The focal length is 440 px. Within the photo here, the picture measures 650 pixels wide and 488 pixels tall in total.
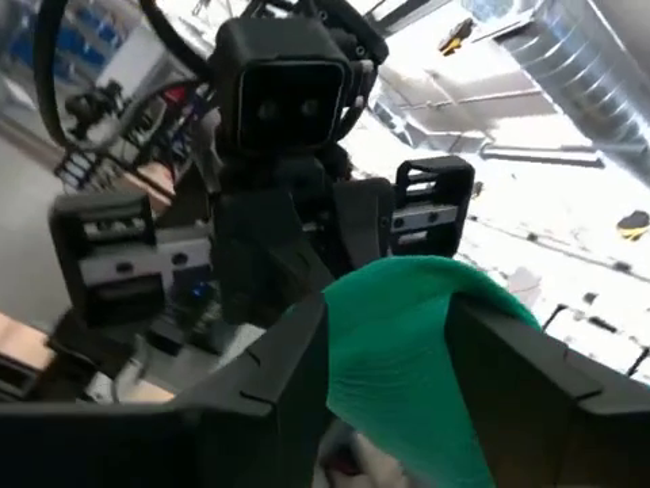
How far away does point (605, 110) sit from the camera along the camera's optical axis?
8.640 ft

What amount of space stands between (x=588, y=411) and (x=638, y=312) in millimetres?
4548

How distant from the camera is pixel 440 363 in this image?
100mm

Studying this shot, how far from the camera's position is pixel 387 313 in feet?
0.329

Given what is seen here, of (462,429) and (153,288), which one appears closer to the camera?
(462,429)

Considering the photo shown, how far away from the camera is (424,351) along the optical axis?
0.100 m

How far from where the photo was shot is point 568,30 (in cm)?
232.7

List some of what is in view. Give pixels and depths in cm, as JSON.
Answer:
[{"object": "wad", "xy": [386, 387], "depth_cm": 10.3}]

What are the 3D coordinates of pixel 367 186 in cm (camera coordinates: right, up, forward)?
(1.9, 2.6, 19.4)

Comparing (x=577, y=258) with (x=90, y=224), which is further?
(x=577, y=258)

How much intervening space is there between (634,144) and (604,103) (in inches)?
17.07

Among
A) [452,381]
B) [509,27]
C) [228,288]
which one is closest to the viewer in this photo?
[452,381]

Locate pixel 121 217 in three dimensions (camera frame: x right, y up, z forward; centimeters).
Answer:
(-7.8, 1.0, 17.1)

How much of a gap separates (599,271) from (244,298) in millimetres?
4554

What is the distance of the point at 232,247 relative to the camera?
14.4 cm

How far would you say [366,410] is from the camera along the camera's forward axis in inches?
4.18

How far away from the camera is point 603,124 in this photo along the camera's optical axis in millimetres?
2729

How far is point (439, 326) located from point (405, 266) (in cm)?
1.6
